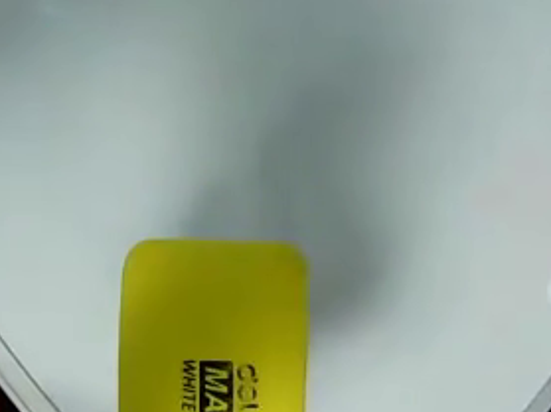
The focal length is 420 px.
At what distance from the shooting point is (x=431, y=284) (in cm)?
18.8

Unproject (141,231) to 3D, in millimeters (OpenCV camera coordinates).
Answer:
(-59, 11, 176)

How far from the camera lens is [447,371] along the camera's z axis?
183 mm

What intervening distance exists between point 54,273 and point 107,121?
0.248ft

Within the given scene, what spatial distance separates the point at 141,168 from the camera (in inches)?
7.09

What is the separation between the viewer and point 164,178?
181 mm

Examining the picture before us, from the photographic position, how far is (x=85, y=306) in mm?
167

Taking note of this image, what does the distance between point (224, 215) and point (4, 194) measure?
10.8 centimetres

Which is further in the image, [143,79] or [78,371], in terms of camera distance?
[143,79]

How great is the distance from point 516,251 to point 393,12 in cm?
14.3

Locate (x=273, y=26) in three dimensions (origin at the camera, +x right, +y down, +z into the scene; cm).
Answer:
(0.2, -9.2, 19.9)

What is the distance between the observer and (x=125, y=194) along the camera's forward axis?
17.8 centimetres

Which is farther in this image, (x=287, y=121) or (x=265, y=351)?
(x=287, y=121)

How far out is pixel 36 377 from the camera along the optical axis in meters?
0.159

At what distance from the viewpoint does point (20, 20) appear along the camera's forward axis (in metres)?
0.186

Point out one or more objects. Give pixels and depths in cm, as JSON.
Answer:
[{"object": "eraser", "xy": [214, 407], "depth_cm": 8.6}]

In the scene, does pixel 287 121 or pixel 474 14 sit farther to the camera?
pixel 474 14

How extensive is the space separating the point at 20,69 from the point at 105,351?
0.500 ft
